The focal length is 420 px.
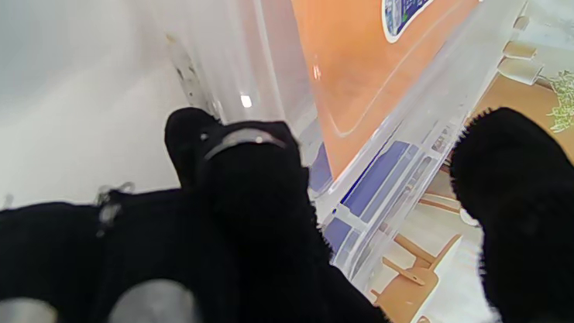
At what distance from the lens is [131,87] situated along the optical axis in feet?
0.46

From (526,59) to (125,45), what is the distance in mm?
979

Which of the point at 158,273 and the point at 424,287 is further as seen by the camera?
the point at 424,287

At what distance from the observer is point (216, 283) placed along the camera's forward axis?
7.2 centimetres

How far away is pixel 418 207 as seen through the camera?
2.599ft

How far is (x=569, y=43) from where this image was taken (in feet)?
2.94

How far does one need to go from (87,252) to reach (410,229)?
0.74 m

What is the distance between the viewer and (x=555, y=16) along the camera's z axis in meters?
0.94

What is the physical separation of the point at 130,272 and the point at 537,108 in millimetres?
977

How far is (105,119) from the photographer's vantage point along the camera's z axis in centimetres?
13.7

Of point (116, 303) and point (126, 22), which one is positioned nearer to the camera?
point (116, 303)

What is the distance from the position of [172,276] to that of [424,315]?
2.196 feet

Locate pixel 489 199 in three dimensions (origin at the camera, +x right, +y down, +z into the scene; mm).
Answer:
(45, 8, 94)

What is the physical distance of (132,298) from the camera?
6.8cm

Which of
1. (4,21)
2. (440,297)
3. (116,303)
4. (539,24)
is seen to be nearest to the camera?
(116,303)

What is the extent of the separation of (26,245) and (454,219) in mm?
776

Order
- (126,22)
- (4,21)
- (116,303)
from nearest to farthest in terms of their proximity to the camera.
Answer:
1. (116,303)
2. (4,21)
3. (126,22)

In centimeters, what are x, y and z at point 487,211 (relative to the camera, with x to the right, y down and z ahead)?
(4.4, 1.1, 9.3)

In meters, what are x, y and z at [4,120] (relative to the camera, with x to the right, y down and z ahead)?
(-0.074, -0.011, 0.110)

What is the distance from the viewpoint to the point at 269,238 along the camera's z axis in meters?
0.08

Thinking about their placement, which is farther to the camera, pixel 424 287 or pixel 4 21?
pixel 424 287

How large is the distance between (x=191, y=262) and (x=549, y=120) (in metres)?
0.97

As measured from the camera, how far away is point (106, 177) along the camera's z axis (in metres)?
0.15
